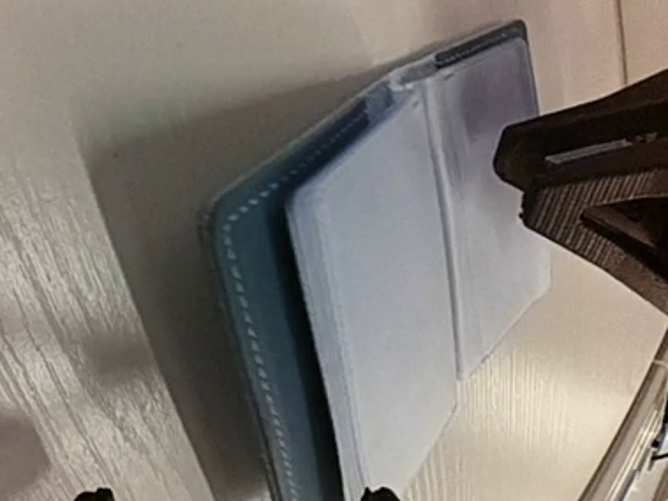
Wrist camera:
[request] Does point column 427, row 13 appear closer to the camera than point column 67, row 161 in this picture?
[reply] No
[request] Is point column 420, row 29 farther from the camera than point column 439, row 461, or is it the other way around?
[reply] Point column 439, row 461 is more distant.
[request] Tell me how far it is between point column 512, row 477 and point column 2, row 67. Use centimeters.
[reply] About 27.7 cm.
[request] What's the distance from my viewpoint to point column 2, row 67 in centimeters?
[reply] Looks like 8.1 cm.
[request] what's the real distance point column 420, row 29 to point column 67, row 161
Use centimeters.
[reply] It comes to 10.6 cm.
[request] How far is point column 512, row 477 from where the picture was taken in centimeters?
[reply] It's about 27.5 cm away.
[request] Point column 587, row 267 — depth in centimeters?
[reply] It's 29.7 cm away.
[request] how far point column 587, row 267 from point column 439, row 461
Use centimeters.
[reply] Somewhere around 14.3 cm.
